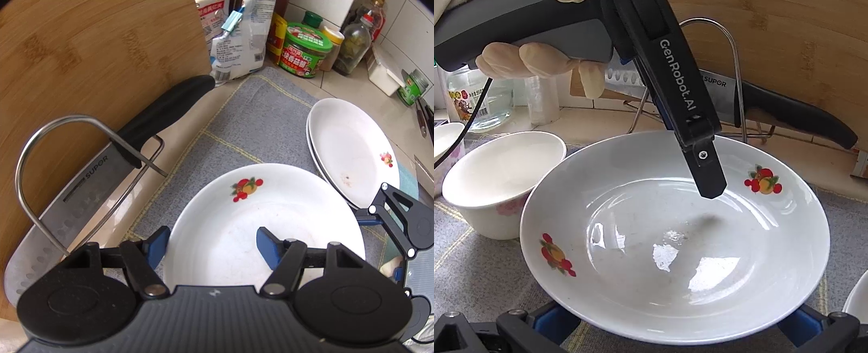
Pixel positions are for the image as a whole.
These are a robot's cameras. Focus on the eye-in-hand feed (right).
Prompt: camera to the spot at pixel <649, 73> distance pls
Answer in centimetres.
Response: 13.3

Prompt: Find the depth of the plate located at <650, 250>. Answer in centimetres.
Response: 16.2

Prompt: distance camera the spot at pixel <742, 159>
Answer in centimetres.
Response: 20.1

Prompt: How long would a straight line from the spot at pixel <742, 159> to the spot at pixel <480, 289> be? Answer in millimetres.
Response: 213

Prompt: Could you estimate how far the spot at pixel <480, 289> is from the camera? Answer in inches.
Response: 7.3

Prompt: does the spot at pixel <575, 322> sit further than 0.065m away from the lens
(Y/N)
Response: Y

